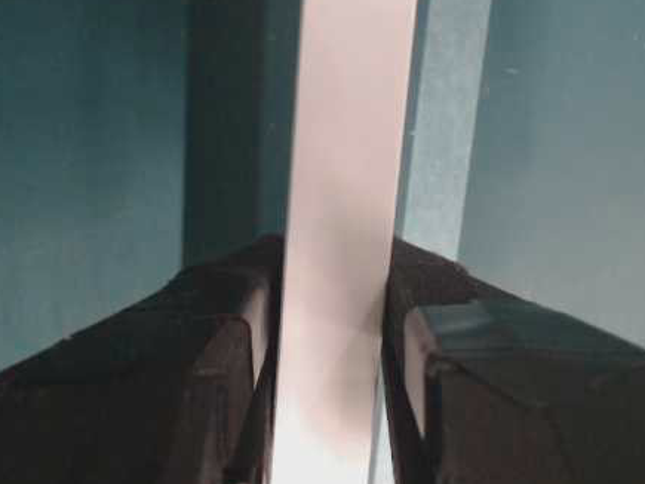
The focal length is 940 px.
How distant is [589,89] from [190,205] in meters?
0.080

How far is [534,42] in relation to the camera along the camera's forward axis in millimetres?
176

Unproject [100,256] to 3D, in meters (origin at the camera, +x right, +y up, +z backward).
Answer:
(-0.044, -0.003, -0.188)

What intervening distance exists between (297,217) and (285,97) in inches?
2.12

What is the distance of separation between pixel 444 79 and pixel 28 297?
9.3cm

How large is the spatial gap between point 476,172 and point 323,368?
6.3cm

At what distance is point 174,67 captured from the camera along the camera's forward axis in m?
0.177

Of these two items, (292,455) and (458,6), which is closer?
(292,455)

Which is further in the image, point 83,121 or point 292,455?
point 83,121

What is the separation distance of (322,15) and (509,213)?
0.077 m

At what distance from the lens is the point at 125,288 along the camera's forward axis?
18.9cm

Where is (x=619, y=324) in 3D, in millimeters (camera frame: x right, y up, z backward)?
(61, -17, -193)

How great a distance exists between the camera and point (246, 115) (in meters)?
0.180

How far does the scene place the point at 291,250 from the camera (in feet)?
0.433

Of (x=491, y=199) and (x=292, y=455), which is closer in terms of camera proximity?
(x=292, y=455)

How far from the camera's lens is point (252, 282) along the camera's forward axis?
12.3cm

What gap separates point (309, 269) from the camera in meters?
0.133

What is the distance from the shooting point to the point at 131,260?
18.8 cm

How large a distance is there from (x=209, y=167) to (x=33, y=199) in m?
0.035

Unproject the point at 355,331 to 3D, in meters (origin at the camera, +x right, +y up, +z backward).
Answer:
(0.005, -0.013, -0.136)

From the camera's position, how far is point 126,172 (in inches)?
7.20
